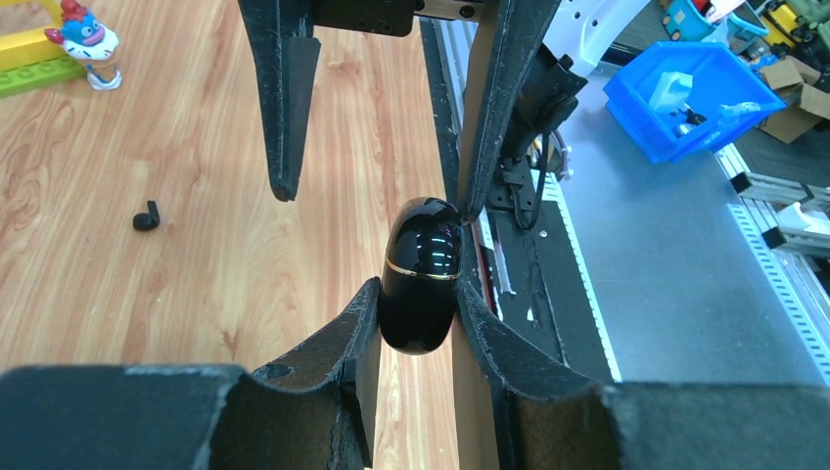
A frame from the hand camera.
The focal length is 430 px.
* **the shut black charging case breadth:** 2.0 centimeters
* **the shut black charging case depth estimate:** 11.3 centimeters
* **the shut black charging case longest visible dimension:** 4.5 centimeters
